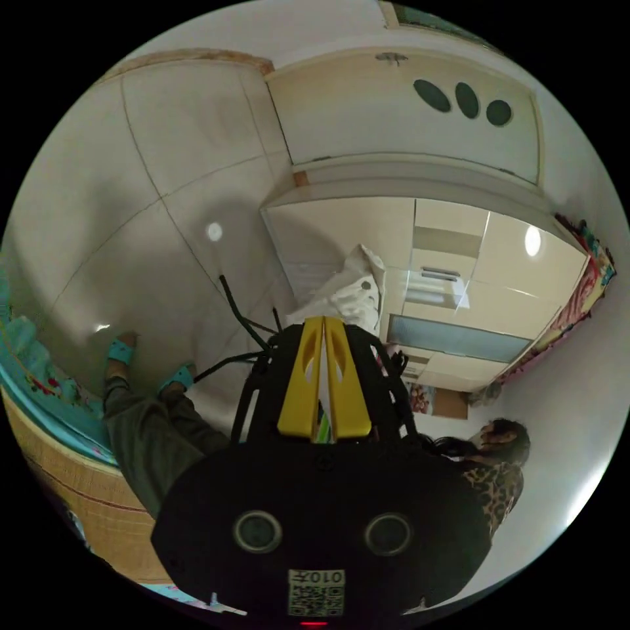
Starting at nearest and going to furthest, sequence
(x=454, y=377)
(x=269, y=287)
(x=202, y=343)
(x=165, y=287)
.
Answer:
1. (x=165, y=287)
2. (x=202, y=343)
3. (x=269, y=287)
4. (x=454, y=377)

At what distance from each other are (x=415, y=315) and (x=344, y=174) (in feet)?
4.330

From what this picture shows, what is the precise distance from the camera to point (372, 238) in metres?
1.050

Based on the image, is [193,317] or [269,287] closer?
[193,317]

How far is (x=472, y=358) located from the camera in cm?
161.2

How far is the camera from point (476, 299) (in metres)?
1.070

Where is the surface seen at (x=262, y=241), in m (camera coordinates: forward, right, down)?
(1.260, -0.406, -0.597)

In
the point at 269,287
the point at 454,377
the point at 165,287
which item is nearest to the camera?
the point at 165,287

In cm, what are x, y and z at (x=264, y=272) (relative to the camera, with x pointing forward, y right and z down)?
(136.5, -40.8, -38.4)

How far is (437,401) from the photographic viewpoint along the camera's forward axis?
255.4cm

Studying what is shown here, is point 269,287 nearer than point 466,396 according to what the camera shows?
Yes

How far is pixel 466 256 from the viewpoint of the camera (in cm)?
87.2

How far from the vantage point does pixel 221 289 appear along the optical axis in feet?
3.439

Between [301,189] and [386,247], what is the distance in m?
0.853

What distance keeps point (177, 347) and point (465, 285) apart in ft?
6.060

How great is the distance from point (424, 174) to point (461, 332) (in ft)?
4.507

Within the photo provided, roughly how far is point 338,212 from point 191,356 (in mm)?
1209

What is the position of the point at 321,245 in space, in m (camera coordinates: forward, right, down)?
(1.220, 0.034, -0.532)

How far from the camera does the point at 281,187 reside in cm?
125.6

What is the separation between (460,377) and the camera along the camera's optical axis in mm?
2022

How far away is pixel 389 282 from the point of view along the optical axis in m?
1.287

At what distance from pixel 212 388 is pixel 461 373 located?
2755 mm

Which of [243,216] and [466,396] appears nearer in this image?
[243,216]
